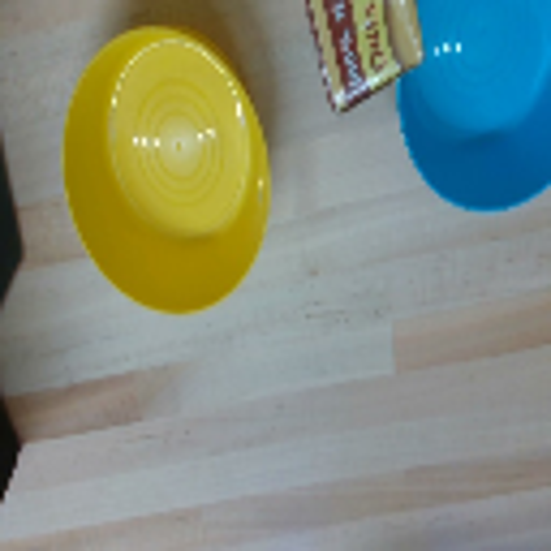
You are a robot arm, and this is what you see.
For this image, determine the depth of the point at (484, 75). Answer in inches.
14.5
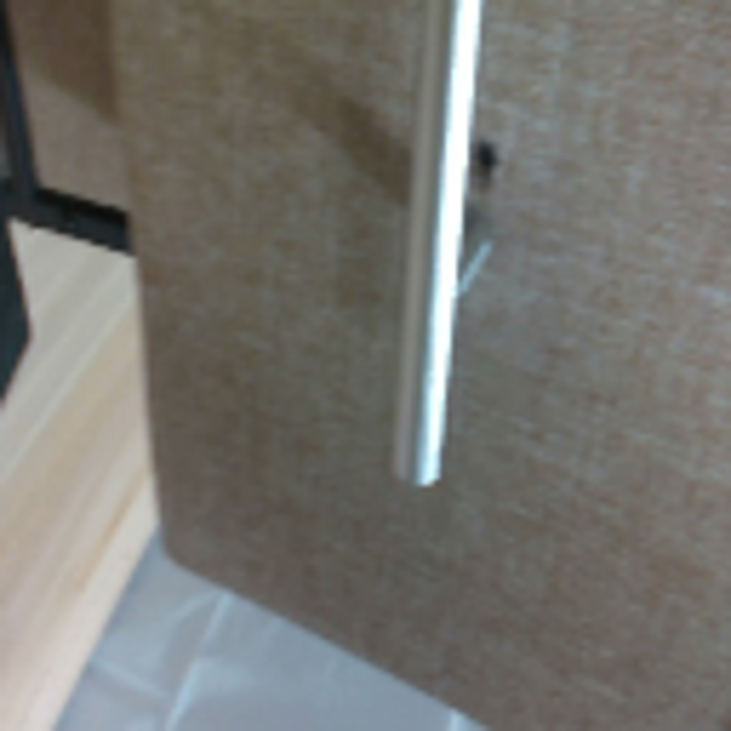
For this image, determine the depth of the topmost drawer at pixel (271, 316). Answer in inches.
7.7
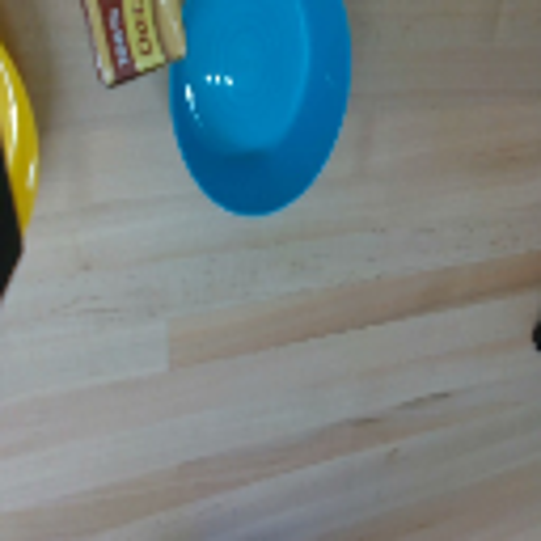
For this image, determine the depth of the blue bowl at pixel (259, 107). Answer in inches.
14.7
